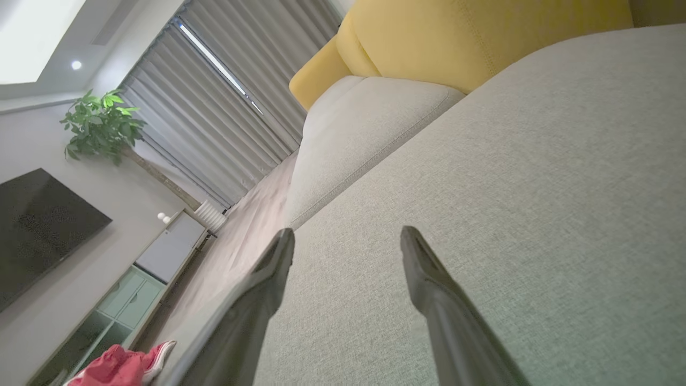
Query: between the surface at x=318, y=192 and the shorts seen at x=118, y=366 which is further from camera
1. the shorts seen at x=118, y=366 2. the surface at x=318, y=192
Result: 2
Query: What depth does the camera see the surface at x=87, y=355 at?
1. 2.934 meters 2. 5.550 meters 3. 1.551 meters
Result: 3
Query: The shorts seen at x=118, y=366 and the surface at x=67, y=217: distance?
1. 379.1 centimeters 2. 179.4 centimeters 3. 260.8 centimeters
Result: 3
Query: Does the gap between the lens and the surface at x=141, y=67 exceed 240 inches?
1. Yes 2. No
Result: 2
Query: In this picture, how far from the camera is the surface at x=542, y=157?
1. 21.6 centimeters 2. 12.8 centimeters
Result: 1
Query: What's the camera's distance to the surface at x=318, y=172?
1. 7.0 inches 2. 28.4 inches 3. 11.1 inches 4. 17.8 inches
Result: 2
